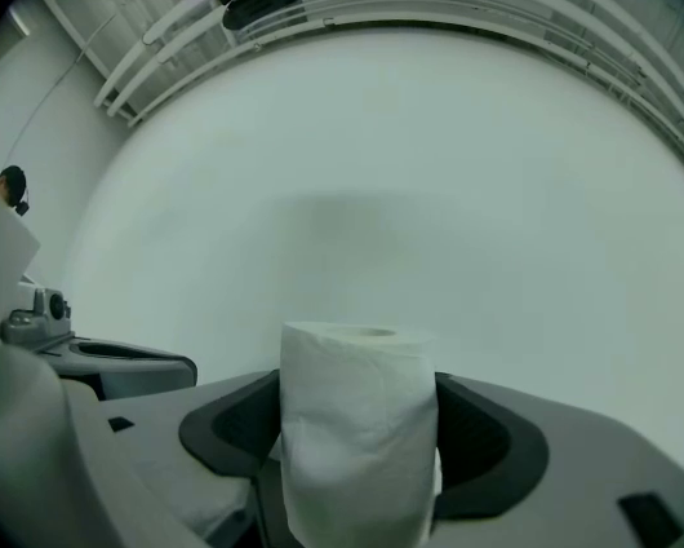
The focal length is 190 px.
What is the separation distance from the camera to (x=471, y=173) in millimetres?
208

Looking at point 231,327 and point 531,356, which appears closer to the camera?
point 531,356

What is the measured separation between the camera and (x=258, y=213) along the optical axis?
0.25 metres

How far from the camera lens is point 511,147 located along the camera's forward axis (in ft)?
0.69

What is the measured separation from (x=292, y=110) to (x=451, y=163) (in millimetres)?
325

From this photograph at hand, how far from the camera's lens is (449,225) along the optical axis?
0.19 metres

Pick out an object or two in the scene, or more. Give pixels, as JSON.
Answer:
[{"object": "white toilet paper roll", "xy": [358, 438]}]

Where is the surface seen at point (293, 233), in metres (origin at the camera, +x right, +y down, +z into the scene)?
(-0.058, -0.048, 0.228)

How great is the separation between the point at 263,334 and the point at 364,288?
0.12 meters

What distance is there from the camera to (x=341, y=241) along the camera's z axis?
0.695 ft

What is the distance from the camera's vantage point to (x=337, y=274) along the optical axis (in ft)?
0.66

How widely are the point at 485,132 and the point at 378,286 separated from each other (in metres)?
0.32

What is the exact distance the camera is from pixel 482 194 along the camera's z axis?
196 mm

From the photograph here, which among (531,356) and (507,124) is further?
(507,124)

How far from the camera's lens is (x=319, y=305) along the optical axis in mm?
194

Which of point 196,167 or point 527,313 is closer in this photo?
point 527,313

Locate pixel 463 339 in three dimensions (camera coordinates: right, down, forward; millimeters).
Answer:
(112, 61, 156)

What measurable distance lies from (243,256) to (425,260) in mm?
213
